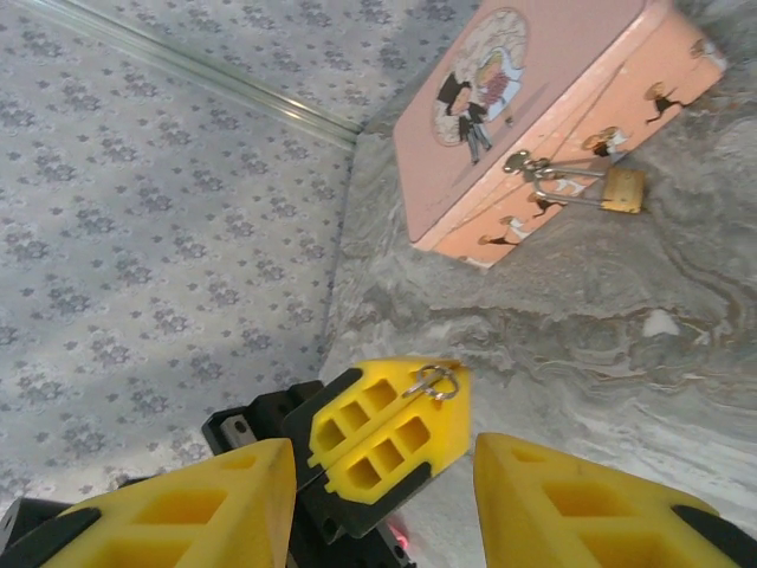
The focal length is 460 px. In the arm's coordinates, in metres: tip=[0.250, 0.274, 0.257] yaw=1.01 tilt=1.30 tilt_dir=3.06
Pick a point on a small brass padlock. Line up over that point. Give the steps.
Small brass padlock: pixel (623, 189)
Going straight down, the gripper lands: right of the image
Gap right in the image ≈ -0.028 m
Gap up in the image ≈ 0.206 m
Image right, in the arm's axes = (cos(yaw), sin(yaw)) = (cos(1.01), sin(1.01)) = (0.532, 0.847)
Image up, in the arm's axes = (-sin(yaw), cos(yaw)) = (-0.847, 0.532)
Move = gap right * image right + gap up * image up = -0.028 * (0.532, 0.847) + 0.206 * (-0.847, 0.532) = (-0.189, 0.086) m
Goal = tip + move = (0.250, 0.274) + (-0.189, 0.086) = (0.061, 0.360) m
Distance to move = sqrt((-0.189)^2 + 0.086^2) = 0.208 m
Lined up before moving (within 0.02 m)? 0.208 >= 0.02, so no
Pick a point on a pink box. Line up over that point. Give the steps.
Pink box: pixel (532, 107)
Going straight down, the gripper lands: right of the image
Gap right in the image ≈ -0.030 m
Gap up in the image ≈ 0.253 m
Image right, in the arm's axes = (cos(yaw), sin(yaw)) = (cos(1.01), sin(1.01)) = (0.532, 0.847)
Image up, in the arm's axes = (-sin(yaw), cos(yaw)) = (-0.847, 0.532)
Move = gap right * image right + gap up * image up = -0.030 * (0.532, 0.847) + 0.253 * (-0.847, 0.532) = (-0.230, 0.109) m
Goal = tip + move = (0.250, 0.274) + (-0.230, 0.109) = (0.020, 0.383) m
Distance to move = sqrt((-0.230)^2 + 0.109^2) = 0.255 m
Lined up before moving (within 0.02 m)? 0.255 >= 0.02, so no
